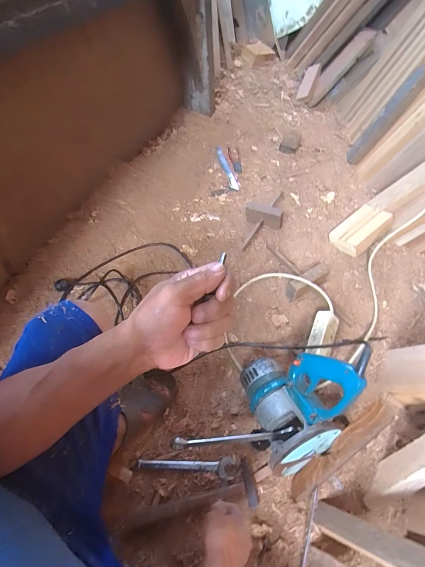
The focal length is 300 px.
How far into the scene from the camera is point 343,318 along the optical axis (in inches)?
34.62

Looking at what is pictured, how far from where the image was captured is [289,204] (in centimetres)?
118.6

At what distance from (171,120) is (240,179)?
531mm

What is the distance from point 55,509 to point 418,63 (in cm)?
175.3

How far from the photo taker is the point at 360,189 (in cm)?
123.3

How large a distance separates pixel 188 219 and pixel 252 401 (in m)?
0.71

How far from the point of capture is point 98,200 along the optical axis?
1.08m

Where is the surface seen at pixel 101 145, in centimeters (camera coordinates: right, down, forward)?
(-45.1, -55.9, 123.0)

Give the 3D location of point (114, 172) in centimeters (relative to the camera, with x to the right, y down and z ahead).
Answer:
(-36.7, -41.7, 114.1)

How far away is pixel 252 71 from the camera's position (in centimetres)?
183.9

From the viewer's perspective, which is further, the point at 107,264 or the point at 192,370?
the point at 107,264

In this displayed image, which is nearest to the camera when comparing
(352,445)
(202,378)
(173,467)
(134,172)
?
(352,445)

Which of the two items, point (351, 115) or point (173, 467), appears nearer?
point (173, 467)

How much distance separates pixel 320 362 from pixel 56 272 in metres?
0.79

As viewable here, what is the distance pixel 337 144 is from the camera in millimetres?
1471

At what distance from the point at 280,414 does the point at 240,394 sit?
0.17m

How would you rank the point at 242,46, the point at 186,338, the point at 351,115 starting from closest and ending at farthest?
the point at 186,338
the point at 351,115
the point at 242,46

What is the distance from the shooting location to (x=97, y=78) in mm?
972

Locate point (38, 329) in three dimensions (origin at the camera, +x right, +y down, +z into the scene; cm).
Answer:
(-21.0, 5.5, 36.7)

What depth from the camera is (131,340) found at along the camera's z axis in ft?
0.95

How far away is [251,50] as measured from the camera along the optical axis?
73.00 inches

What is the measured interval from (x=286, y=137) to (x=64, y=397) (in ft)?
4.72

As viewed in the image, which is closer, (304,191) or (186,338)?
(186,338)
